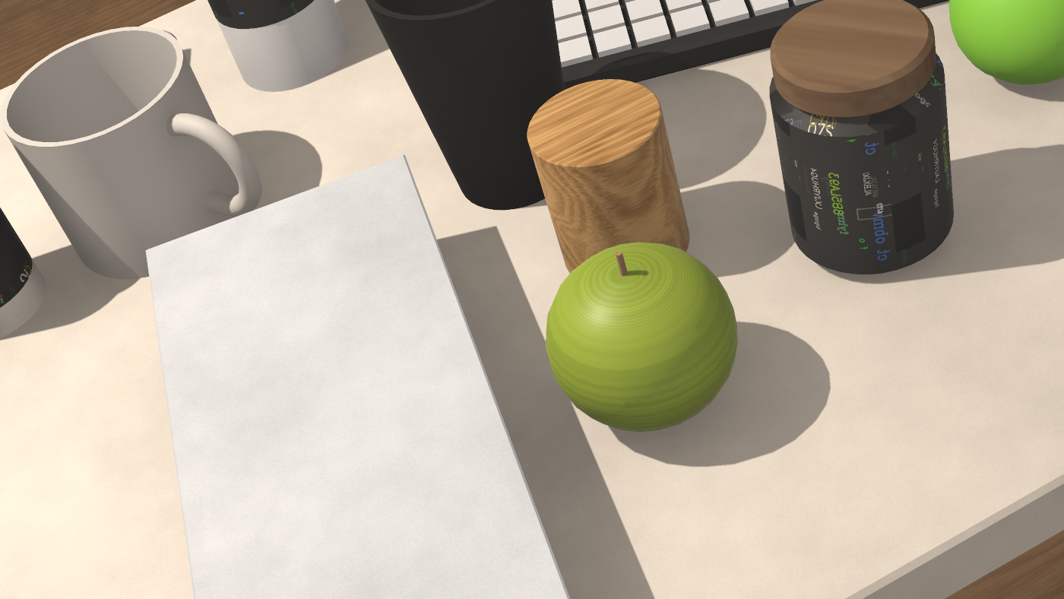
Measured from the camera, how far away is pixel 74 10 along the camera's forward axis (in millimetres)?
2344

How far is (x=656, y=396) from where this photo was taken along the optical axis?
54.7cm

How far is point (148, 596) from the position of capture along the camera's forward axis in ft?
1.921

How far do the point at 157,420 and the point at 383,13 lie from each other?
194 mm

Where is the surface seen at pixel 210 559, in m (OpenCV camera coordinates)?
(-0.108, 0.087, 0.524)

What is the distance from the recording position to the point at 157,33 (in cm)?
71.9

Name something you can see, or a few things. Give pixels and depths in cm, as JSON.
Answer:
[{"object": "cylinder", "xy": [607, 169], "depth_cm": 59.8}, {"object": "mug", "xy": [132, 160], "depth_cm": 68.2}]

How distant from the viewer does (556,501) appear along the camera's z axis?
0.572 m

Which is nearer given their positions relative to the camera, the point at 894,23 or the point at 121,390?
the point at 894,23

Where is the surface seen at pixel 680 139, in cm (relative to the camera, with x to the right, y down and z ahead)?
(6.7, -7.2, 70.4)

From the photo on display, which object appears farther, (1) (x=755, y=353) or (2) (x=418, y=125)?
(2) (x=418, y=125)

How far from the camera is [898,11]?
0.574 metres

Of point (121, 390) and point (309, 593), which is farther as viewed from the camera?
point (121, 390)

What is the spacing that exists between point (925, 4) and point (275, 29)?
0.317 meters

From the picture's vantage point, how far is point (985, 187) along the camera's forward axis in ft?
2.086

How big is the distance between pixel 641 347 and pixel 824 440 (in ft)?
0.259

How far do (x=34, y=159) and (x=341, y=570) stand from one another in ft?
0.917

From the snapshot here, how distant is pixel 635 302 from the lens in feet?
1.786
